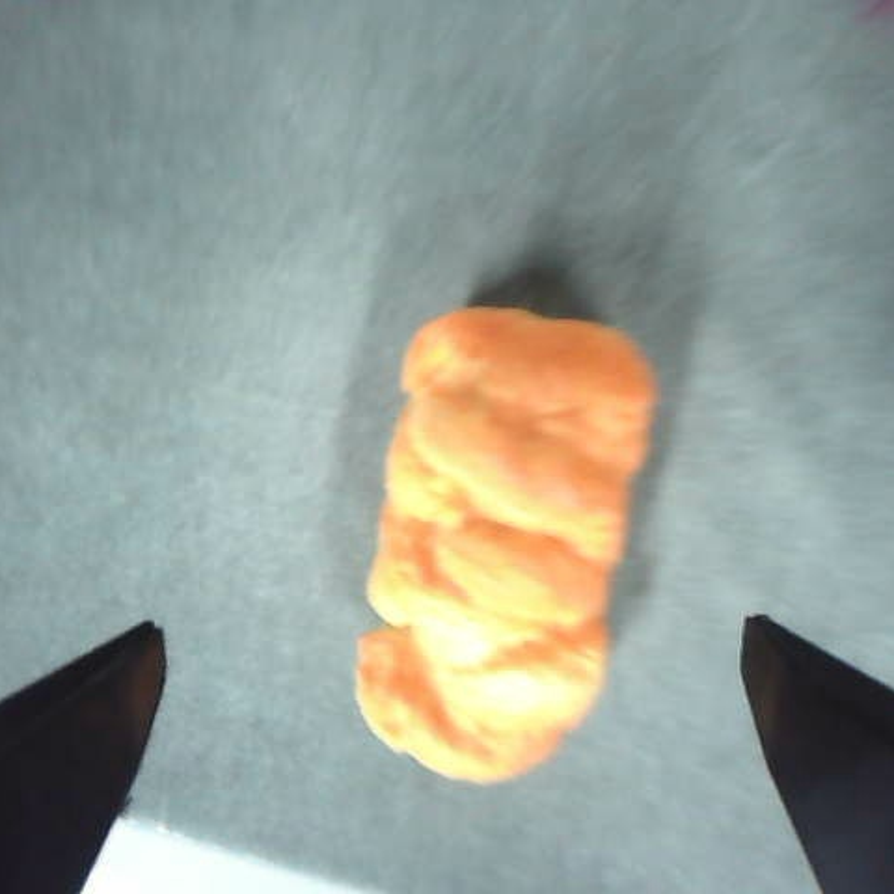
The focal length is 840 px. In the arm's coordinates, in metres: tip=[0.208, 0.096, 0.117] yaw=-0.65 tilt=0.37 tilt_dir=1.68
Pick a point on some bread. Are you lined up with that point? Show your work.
Bread: at (503, 541)
Spot straight below the gripper: (531, 551)
Offset right in the image ≈ -0.006 m
Offset up in the image ≈ 0.002 m
Image right, in the arm's axes = (cos(yaw), sin(yaw)) = (cos(-0.65), sin(-0.65)) = (0.796, -0.605)
Image up, in the arm's axes = (-sin(yaw), cos(yaw)) = (0.605, 0.796)
Move = offset right × image right + offset up × image up = -0.006 × (0.796, -0.605) + 0.002 × (0.605, 0.796) = (-0.004, 0.005) m
New position = tip + move = (0.208, 0.096) + (-0.004, 0.005) = (0.204, 0.101) m
Length of the move = √((-0.004)² + 0.005²) = 0.006 m
Lined up (within 0.02 m)? 0.006 < 0.02, so yes
